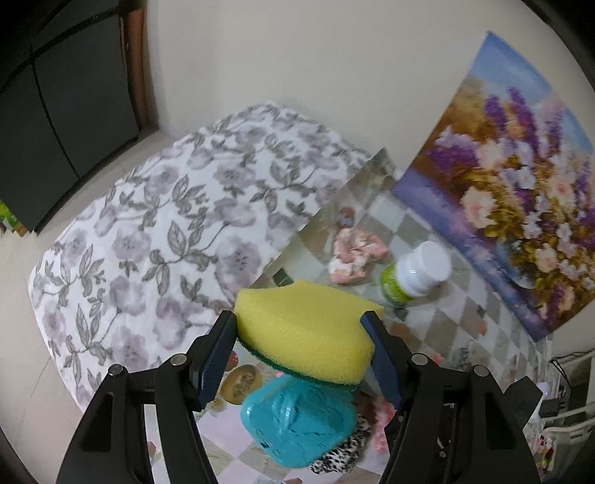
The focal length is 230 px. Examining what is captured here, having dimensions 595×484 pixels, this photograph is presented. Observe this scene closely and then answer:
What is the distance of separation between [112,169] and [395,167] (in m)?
1.24

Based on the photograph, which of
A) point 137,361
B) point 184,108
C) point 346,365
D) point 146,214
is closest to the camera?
point 346,365

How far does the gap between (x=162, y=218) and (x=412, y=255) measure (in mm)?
335

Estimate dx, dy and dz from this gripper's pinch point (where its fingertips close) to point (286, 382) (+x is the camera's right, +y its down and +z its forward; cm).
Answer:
(-0.8, 6.2, 2.6)

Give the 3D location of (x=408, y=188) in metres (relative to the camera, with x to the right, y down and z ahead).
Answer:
(0.206, -0.124, 0.371)

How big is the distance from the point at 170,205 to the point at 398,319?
0.37 meters

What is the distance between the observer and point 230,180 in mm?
342

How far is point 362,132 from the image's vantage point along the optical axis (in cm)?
43.9

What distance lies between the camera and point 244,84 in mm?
512

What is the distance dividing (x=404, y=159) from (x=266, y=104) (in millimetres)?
352

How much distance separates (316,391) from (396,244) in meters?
0.27

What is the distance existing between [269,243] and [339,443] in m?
0.25

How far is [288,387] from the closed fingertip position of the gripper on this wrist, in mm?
70

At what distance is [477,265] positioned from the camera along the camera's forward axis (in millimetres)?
356

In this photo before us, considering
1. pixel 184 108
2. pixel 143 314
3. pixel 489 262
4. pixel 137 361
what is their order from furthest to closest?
pixel 184 108 > pixel 489 262 > pixel 143 314 > pixel 137 361

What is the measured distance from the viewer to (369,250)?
29.5cm

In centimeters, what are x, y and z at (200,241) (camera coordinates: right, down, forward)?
(-12.9, -2.0, 28.6)

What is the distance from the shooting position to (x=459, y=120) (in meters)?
0.25

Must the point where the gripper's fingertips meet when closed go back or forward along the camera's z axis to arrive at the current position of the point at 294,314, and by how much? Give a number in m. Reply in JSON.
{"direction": "back", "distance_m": 0.023}

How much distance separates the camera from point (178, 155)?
0.35 m

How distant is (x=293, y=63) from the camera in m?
0.40

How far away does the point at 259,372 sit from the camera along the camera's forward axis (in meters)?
0.23

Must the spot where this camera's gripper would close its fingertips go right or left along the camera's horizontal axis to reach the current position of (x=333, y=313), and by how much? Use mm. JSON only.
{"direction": "right", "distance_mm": 19}

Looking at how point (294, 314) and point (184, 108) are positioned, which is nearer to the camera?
point (294, 314)

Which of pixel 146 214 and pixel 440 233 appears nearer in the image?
pixel 146 214

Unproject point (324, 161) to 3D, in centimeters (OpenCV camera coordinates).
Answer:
(5.2, -17.7, 40.1)
